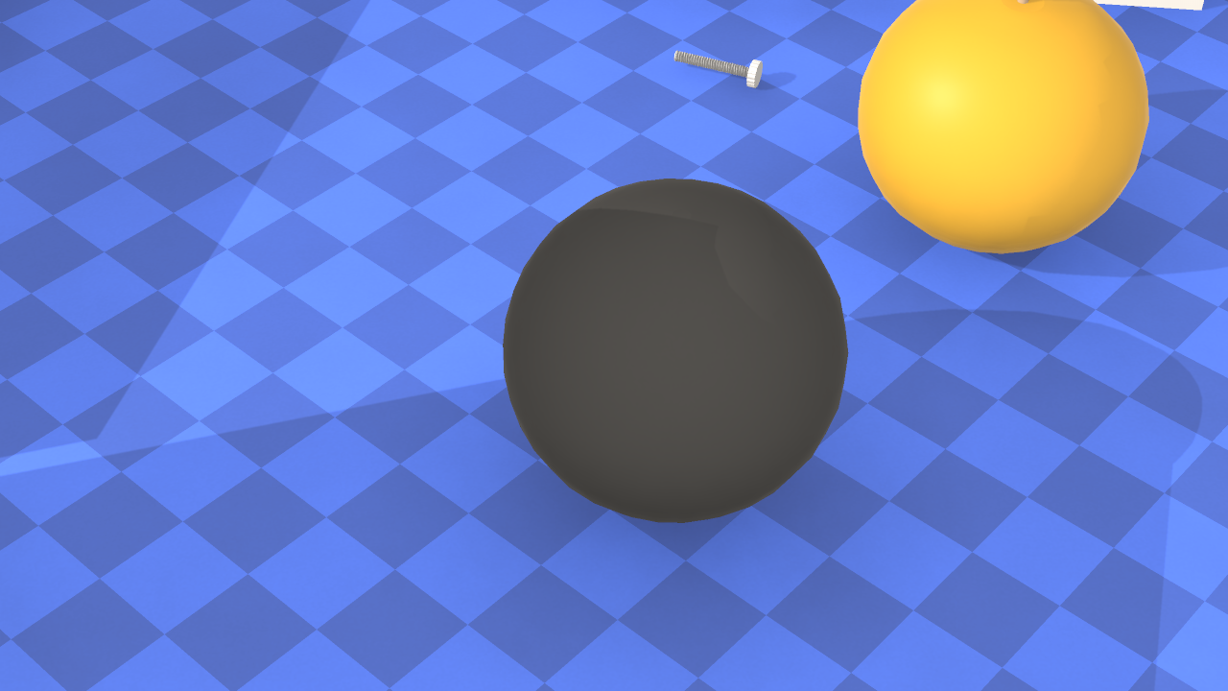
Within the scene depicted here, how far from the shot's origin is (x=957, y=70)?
1.287ft

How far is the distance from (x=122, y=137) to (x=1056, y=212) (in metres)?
0.23

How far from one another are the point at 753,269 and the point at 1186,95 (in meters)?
0.20

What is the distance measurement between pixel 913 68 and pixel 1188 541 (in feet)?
0.38

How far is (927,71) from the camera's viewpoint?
396 mm

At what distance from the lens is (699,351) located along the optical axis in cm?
32.1

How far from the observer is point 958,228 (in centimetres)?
40.7

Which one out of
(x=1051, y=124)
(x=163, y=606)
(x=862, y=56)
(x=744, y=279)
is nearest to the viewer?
(x=744, y=279)

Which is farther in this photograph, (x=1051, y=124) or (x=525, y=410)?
(x=1051, y=124)

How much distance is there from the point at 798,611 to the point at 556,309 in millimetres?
76

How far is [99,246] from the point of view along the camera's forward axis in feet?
1.40

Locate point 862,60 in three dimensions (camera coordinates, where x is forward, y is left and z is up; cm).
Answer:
(48.9, -6.7, 7.6)

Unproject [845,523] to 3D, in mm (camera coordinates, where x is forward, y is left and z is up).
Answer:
(366, -47, -36)

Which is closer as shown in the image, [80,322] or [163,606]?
[163,606]

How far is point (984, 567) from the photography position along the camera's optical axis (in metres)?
0.36

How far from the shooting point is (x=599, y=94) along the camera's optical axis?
476mm

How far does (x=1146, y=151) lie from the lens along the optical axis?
46.1 cm
